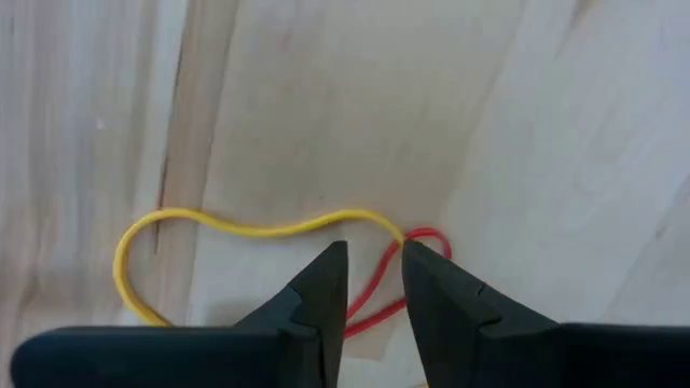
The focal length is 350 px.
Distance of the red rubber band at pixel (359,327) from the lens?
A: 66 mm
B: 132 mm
B
